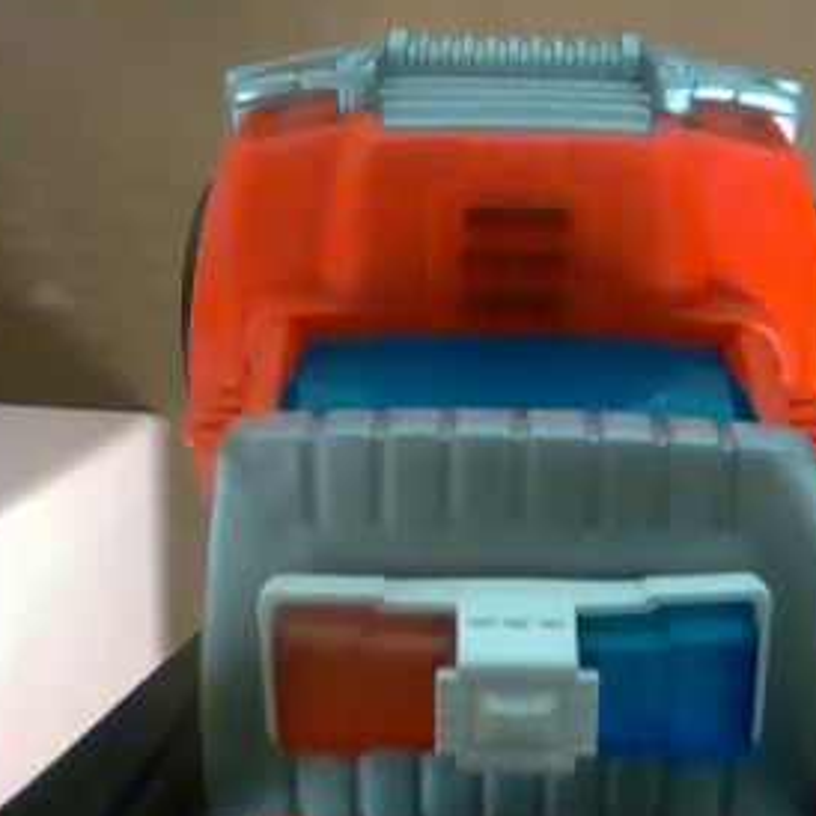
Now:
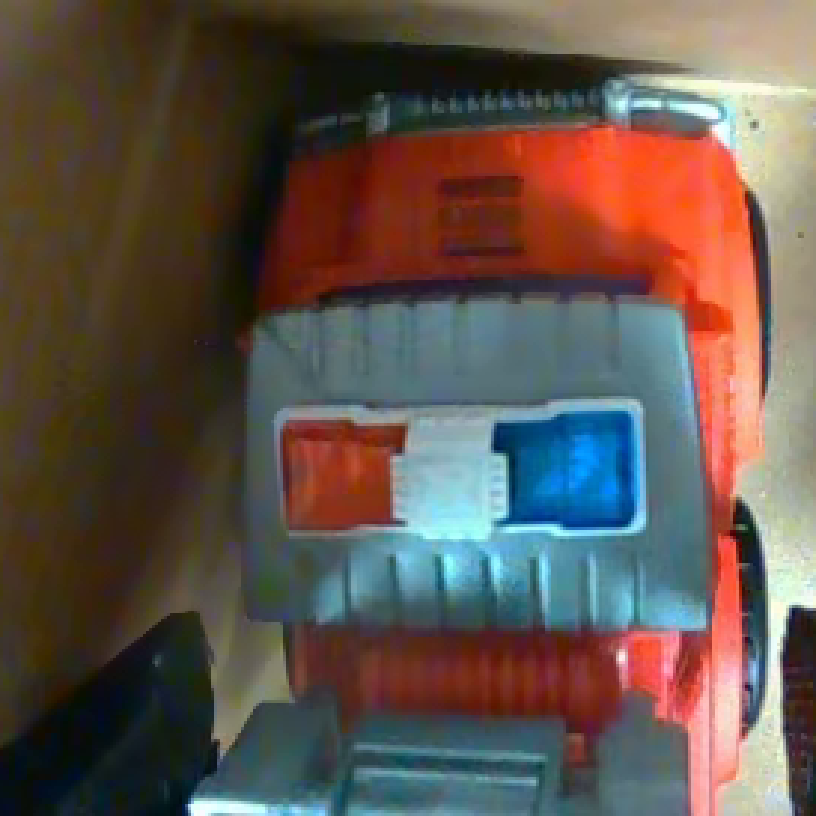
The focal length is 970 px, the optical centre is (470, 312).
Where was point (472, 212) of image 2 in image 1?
moved
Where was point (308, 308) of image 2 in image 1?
moved
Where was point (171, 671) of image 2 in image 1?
on the gripper
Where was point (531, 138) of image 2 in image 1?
moved
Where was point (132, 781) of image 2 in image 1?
on the gripper
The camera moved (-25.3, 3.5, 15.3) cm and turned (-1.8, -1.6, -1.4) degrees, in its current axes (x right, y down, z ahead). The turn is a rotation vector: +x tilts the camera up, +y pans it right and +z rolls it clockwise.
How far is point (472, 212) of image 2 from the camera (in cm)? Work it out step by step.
Same point in image 1: it moved, so can't triangulate
Depth by eye ≈ 9.8 cm
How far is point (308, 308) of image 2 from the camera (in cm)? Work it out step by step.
Same point in image 1: it moved, so can't triangulate
Depth by eye ≈ 8.2 cm
